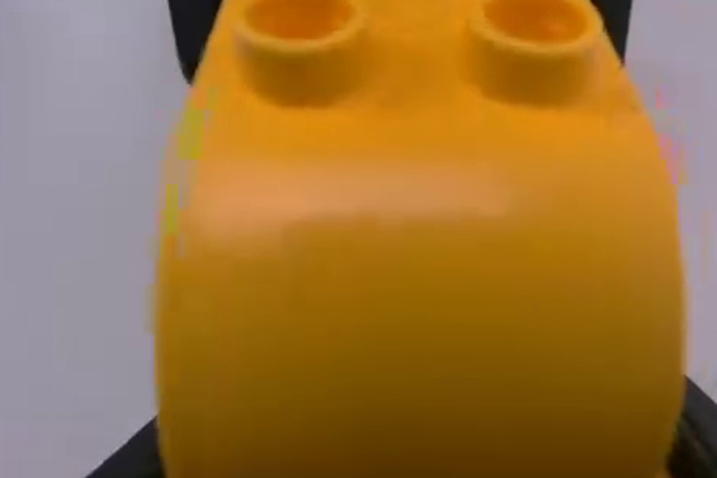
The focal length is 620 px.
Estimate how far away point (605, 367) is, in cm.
5.4
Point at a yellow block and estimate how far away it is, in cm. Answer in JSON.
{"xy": [419, 267], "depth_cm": 5.2}
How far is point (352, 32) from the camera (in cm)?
6.0
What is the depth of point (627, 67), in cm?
17.5
